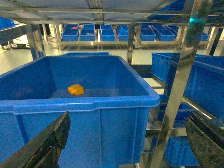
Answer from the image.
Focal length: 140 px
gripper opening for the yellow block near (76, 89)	2.7 in
